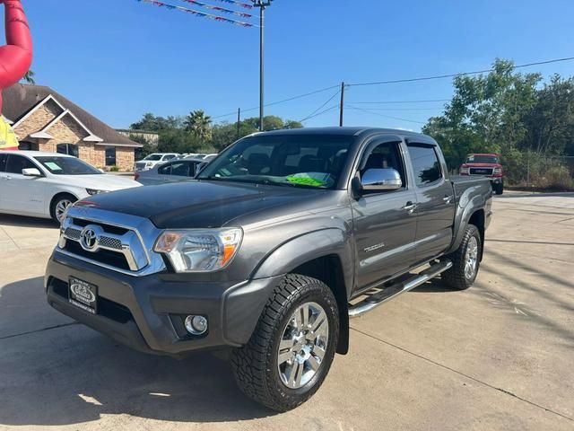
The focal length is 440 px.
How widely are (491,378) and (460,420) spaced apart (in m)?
0.71

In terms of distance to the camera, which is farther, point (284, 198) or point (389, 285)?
point (389, 285)

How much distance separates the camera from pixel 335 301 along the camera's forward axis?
3.09 meters

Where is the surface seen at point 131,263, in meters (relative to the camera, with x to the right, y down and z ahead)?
(-0.91, 0.28, 2.56)

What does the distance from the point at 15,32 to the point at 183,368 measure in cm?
1705

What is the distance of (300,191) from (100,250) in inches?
56.2

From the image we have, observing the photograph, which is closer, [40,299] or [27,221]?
[40,299]

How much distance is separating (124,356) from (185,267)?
155 centimetres

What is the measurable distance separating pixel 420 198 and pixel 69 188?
23.8ft

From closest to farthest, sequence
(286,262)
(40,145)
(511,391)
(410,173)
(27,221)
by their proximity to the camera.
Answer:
(286,262)
(511,391)
(410,173)
(27,221)
(40,145)

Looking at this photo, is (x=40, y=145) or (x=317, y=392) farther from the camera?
(x=40, y=145)

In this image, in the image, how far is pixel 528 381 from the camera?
3.32 m

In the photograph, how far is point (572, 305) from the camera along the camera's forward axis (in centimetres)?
505

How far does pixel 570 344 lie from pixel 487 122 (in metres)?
39.9

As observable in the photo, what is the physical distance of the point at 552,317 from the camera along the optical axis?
468 centimetres

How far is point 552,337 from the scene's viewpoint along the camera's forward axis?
13.6 feet

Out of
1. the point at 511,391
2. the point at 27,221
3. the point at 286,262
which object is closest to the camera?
the point at 286,262

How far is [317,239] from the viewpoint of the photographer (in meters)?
2.90

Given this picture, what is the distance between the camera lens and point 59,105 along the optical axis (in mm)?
31062

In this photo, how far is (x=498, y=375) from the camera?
11.1 feet

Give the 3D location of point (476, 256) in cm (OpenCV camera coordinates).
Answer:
(248, 53, 573)

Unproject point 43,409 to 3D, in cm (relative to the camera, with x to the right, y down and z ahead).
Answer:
(-155, 123, 278)

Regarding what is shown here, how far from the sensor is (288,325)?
2789mm
